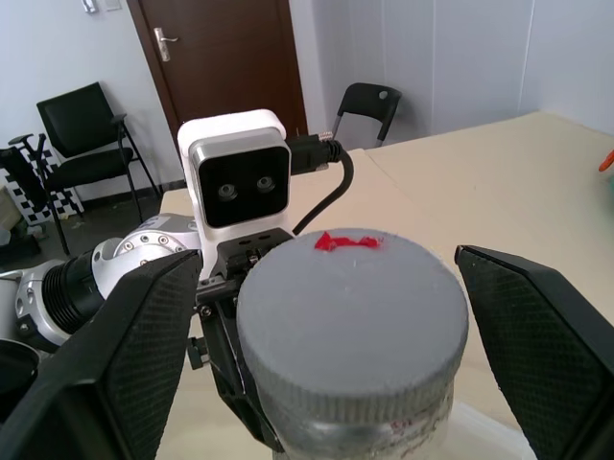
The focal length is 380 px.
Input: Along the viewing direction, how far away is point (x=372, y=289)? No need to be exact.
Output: 8 centimeters.
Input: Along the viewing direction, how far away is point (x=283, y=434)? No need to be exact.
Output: 8 centimeters.
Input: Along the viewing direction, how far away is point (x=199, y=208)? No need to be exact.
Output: 18 centimeters.
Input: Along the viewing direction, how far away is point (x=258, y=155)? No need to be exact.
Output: 16 centimeters.
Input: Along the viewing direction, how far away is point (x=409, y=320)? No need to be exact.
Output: 7 centimeters.
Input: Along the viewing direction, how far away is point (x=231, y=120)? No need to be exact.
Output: 17 centimeters.
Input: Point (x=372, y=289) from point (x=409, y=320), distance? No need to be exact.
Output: 1 centimeter.
